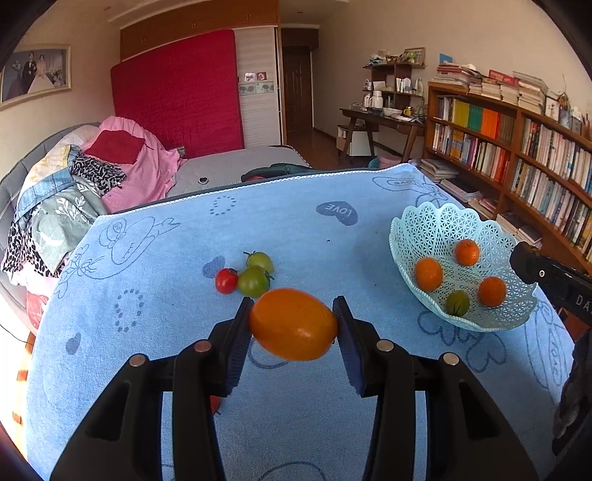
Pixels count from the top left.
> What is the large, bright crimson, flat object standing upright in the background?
It is a big upright panel that looks like a mattress or padded board covered in red fabric.
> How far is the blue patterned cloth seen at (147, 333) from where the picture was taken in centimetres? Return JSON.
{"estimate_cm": 19.7}
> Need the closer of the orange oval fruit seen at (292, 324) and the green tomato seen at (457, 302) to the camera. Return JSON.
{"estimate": "orange oval fruit"}
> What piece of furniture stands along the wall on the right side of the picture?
A bookcase
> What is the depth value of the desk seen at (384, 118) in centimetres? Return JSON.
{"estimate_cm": 158.1}
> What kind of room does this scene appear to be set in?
It is a lived-in room in a home.
